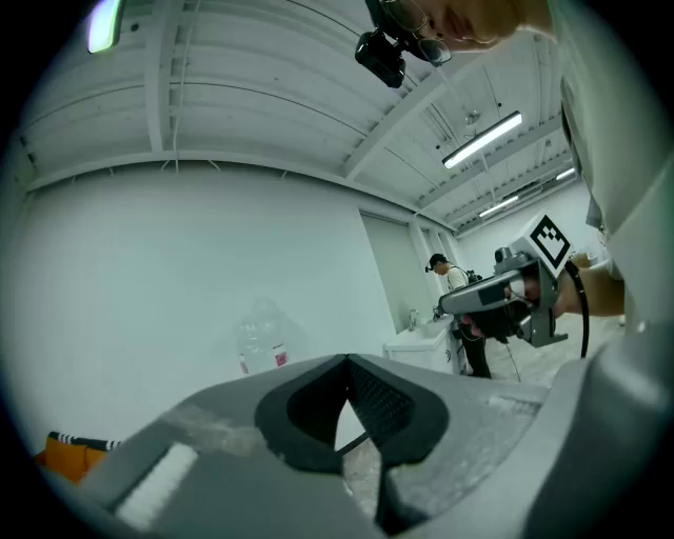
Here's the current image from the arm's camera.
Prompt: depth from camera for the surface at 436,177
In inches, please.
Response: roughly 86.0 inches

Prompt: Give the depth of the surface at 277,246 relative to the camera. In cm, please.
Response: roughly 122.7 centimetres

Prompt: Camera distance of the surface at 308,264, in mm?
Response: roughly 1331 millimetres

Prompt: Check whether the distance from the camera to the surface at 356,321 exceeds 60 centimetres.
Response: yes

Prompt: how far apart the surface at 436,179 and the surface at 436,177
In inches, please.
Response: roughly 2.6 inches

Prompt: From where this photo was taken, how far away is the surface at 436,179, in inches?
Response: roughly 88.2 inches

